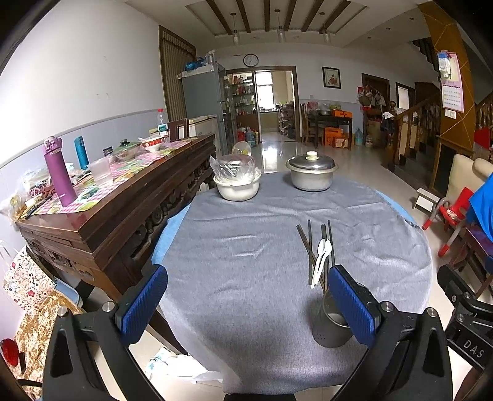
4 in wide hole, the plastic bag located at 231,169 pass or not
Options: No | Yes
No
If I drew a straight line from the dark carved wooden sideboard located at 105,244 to the metal pot located at 312,170, how long would it be?
Options: 13.6 in | 27.4 in
27.4 in
